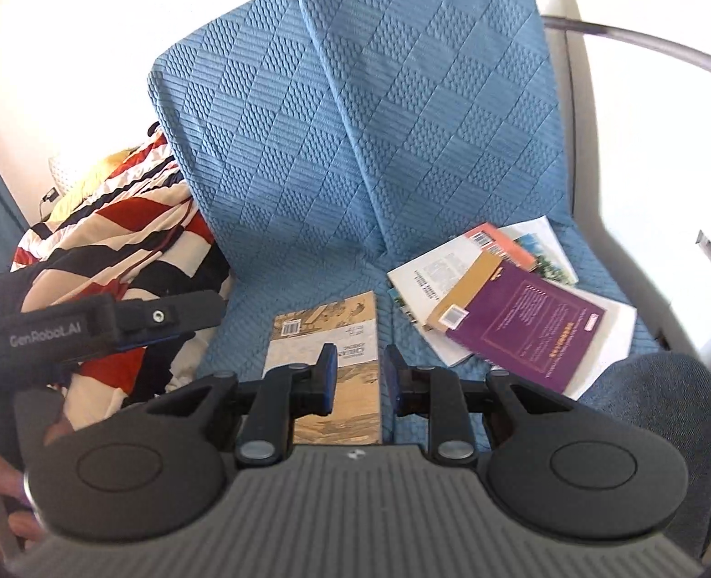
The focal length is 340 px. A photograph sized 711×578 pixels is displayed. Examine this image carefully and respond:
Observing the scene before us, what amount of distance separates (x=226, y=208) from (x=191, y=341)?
0.27m

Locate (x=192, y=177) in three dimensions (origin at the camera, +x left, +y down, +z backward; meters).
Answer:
(0.324, -0.217, -0.585)

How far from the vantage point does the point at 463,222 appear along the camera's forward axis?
0.58m

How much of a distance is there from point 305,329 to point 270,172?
286mm

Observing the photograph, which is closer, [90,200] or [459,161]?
[459,161]

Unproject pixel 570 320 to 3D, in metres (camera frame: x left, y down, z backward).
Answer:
(-0.284, 0.046, -0.381)

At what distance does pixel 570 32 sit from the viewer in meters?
0.37

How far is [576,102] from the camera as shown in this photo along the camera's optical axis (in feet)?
1.53

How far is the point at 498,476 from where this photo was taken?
0.158 ft

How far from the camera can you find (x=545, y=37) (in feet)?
1.11

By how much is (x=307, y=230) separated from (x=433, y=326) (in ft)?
1.05

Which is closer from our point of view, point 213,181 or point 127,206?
point 213,181

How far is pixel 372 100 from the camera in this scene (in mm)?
442

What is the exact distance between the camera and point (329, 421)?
1.373 feet

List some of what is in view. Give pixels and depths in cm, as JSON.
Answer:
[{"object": "striped blanket", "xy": [125, 245], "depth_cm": 62.2}, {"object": "brown book", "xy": [358, 392], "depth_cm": 43.7}]

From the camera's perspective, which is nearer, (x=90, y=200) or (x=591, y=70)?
(x=591, y=70)

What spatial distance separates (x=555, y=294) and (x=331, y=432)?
1.176 ft

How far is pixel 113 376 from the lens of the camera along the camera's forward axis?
41.6 cm
